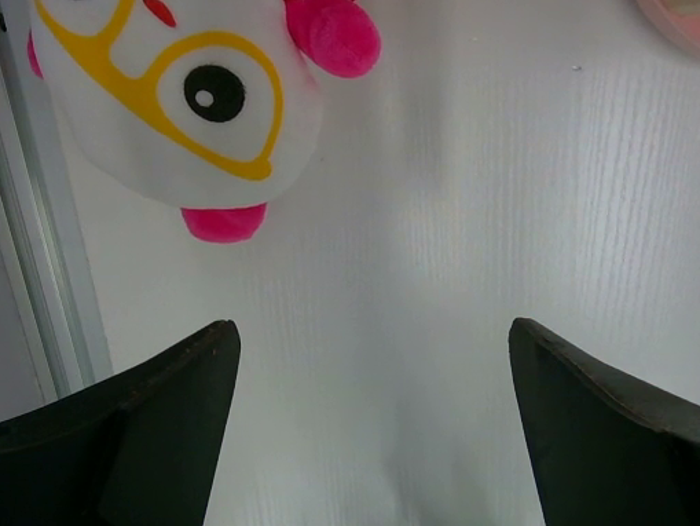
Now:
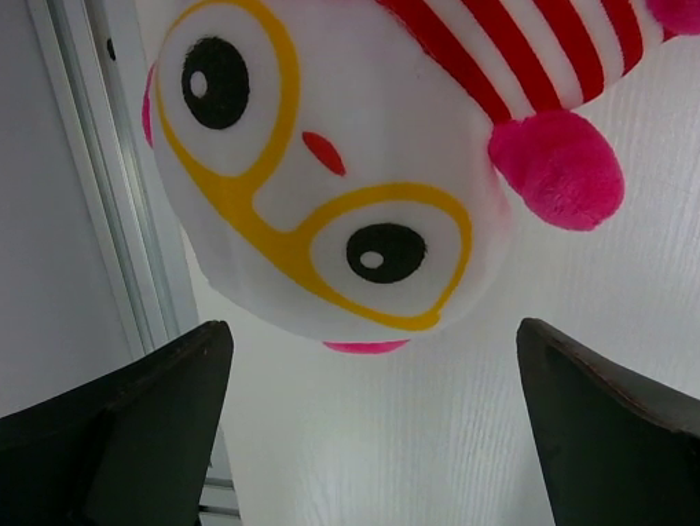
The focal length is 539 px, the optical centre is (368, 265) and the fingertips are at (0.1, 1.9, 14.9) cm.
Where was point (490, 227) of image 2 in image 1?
[298, 87]
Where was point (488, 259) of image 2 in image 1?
[304, 118]
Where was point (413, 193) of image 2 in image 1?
[227, 40]
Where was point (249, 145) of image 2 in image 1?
[103, 9]
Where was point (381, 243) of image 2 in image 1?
[209, 83]
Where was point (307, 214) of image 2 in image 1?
[151, 61]
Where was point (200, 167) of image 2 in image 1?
[66, 32]
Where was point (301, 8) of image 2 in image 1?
out of view
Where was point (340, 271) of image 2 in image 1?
[181, 110]
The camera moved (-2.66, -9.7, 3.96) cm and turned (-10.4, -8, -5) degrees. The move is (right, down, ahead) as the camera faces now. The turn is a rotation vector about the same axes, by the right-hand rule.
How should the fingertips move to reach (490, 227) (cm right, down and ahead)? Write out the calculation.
In image 1: (298, 87)
Lens distortion: small
Without the rotation = (298, 87) rotated by (10.4, 8, 5) degrees = (393, -31)
Disparity in y = -31 − 227 = -258 px
Pixels from centre = -31 − 265 = -296 px
Depth = (focal length × move down − pixels from centre × move ahead) / disparity = (539 × (-9.7) − (-296) × 3.96) / (-258) = (-5228.3 − (-1172.16)) / (-258) = -4056.14 / (-258) = 15.7 cm
Right of the camera = (x − centre x) × depth / focal length = (490 − 368) × 15.7 / 539 = 3.6 cm
Down from the camera = (y − centre y) × depth / focal length = (227 − 265) × 15.7 / 539 = -1.1 cm
From the fingertips = (right, down, depth) − fingertips = (3.6, -1.1, 15.7) − (0.1, 1.9, 14.9) = (3.5, -3.0, 0.8) cm
If I closed now, would that point be between the fingertips? no
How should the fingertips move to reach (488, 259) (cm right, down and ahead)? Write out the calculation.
In image 1: (304, 118)
Lens distortion: small
Without the rotation = (304, 118) rotated by (10.4, 8, 5) degrees = (396, 5)
Disparity in y = 5 − 259 = -254 px
Pixels from centre = 5 − 265 = -260 px
Depth = (focal length × move down − pixels from centre × move ahead) / disparity = (539 × (-9.7) − (-260) × 3.96) / (-254) = (-5228.3 − (-1029.6)) / (-254) = -4198.7 / (-254) = 16.5 cm
Right of the camera = (x − centre x) × depth / focal length = (488 − 368) × 16.5 / 539 = 3.7 cm
Down from the camera = (y − centre y) × depth / focal length = (259 − 265) × 16.5 / 539 = -0.2 cm
From the fingertips = (right, down, depth) − fingertips = (3.7, -0.2, 16.5) − (0.1, 1.9, 14.9) = (3.6, -2.1, 1.6) cm
If I closed now, would that point be between the fingertips? no
